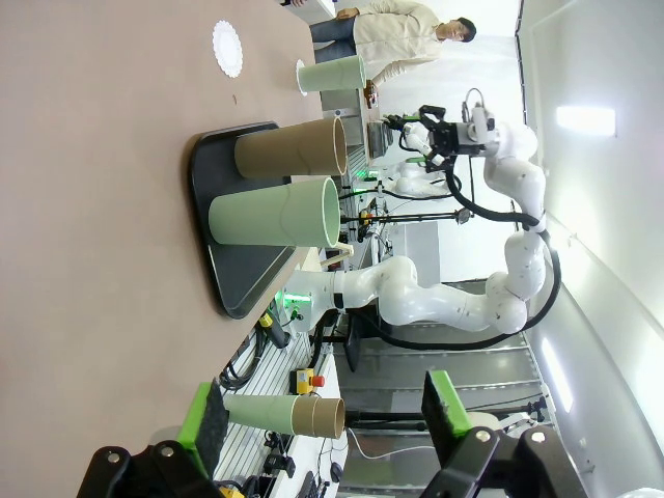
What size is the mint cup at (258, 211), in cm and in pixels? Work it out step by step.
Actual size ≈ 16.9 cm
Endpoints: (209, 211), (339, 211)
Size in the image = 339 - 209 = 130 px
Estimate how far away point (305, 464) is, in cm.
104.4
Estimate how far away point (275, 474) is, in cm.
87.5
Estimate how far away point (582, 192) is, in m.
2.500
